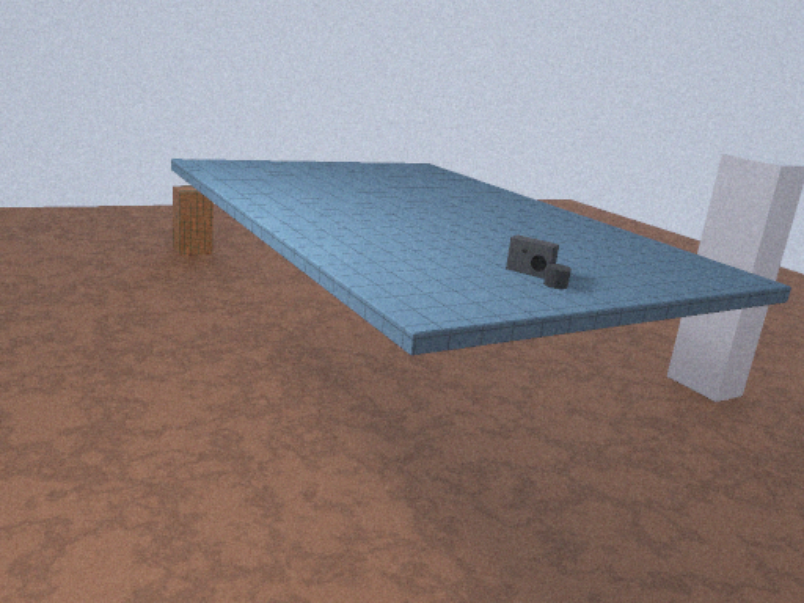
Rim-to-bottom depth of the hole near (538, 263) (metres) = 0.023 m
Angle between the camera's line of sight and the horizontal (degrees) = 19°
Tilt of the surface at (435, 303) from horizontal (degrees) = 0°
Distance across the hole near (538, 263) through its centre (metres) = 0.026 m
